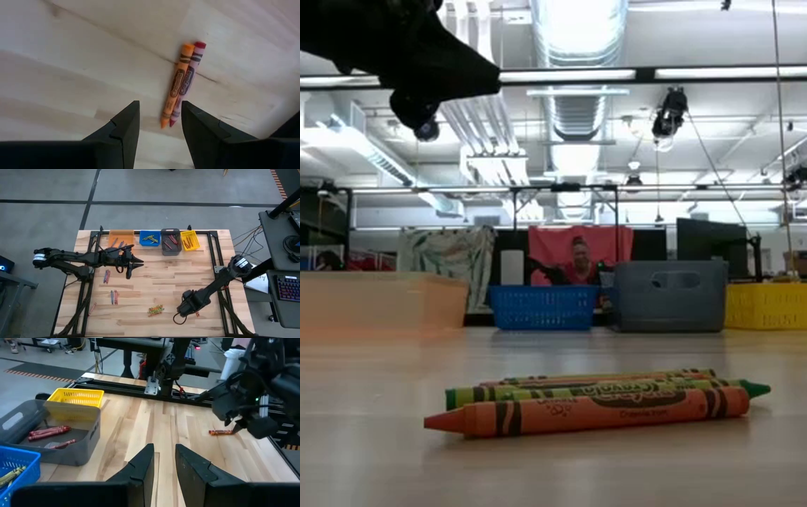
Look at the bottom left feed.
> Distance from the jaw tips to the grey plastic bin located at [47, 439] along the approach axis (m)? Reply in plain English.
The forward distance from the fingertips along the tool axis to the grey plastic bin located at [47, 439] is 0.259 meters.
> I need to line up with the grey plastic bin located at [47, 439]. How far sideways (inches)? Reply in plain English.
Centering the tool tip on the grey plastic bin located at [47, 439] calls for a sideways translation of 11.2 inches left.
